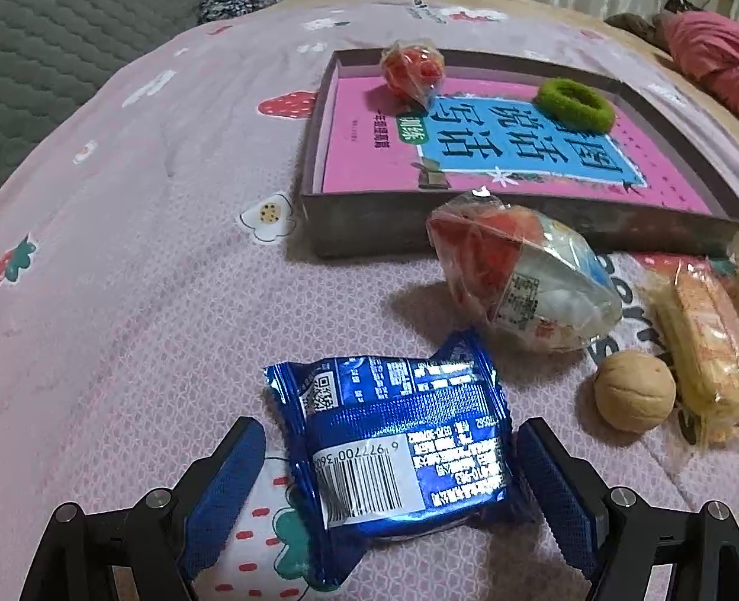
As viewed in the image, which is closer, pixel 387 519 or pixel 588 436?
pixel 387 519

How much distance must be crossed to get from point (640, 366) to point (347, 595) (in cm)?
12.2

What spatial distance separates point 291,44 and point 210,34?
0.919 ft

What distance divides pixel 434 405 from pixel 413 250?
0.290ft

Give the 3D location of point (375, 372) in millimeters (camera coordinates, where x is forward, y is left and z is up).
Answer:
(106, -2, -21)

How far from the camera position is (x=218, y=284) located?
0.515 ft

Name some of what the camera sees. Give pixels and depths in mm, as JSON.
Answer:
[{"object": "bed", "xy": [105, 272], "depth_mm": 163}, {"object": "blue snack packet", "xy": [401, 450], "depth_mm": 91}]

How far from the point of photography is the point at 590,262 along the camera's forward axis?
4.29 inches

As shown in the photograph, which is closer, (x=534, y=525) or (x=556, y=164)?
(x=534, y=525)

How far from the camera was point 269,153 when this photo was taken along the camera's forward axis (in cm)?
22.2

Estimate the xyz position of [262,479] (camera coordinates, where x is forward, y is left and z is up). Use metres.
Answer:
(0.106, 0.036, -0.057)

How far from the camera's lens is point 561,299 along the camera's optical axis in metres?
0.11

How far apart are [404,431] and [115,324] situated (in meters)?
0.14

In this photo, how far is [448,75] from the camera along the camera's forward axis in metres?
0.29

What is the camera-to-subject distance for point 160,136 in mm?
253

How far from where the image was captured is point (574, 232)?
11.6 cm

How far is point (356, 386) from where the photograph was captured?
0.338 feet

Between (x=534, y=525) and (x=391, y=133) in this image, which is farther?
(x=391, y=133)
